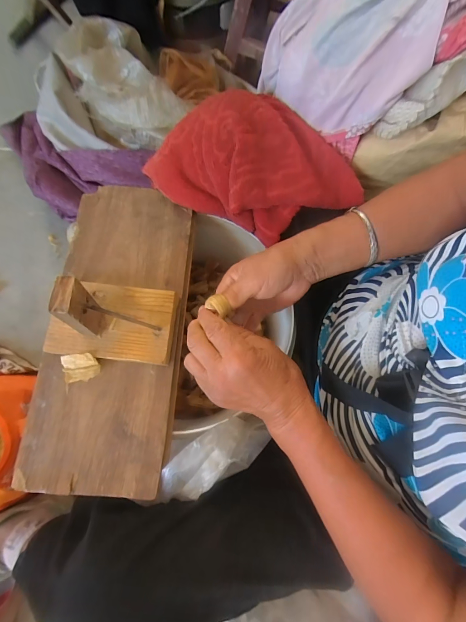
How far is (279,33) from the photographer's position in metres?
0.40

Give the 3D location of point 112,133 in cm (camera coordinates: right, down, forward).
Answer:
(-25.2, -36.9, 63.3)

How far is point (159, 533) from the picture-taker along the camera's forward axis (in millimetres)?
286

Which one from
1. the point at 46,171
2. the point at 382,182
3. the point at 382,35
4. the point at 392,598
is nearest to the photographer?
the point at 392,598

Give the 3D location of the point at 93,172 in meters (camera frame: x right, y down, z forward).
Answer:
(-0.299, -0.296, 0.650)

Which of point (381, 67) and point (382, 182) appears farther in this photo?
point (382, 182)

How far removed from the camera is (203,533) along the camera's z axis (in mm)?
291

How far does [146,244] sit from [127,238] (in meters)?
0.03

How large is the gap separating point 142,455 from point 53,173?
69.2 centimetres

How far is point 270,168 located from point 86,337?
299 mm

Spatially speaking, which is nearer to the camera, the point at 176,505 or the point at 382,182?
the point at 176,505

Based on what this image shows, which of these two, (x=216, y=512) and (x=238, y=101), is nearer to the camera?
(x=216, y=512)

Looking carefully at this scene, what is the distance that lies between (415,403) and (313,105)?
356 mm

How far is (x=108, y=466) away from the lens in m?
0.34

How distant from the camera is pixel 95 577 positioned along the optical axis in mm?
255

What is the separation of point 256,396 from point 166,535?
15.7 centimetres

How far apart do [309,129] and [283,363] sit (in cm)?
29.7

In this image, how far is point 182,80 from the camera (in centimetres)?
72.6

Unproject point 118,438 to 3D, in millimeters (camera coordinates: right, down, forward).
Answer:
(-130, 145, 346)

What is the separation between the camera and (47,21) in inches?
34.99

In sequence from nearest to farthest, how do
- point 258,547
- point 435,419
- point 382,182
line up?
point 435,419 → point 258,547 → point 382,182

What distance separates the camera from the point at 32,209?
2.483 ft

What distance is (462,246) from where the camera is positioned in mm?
223
